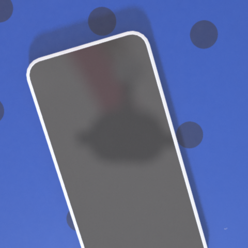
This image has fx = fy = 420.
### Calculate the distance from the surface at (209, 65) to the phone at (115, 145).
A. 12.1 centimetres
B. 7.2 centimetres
B

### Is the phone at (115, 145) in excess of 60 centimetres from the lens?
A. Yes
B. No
B

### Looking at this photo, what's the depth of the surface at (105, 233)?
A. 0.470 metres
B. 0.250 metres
B

